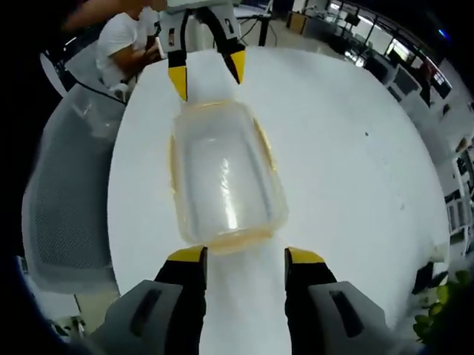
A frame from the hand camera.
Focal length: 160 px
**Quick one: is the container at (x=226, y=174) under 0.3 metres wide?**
Yes.

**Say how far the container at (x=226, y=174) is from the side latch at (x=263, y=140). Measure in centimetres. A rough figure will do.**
9

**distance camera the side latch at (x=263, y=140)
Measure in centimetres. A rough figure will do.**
26

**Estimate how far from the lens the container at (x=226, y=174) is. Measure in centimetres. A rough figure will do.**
23

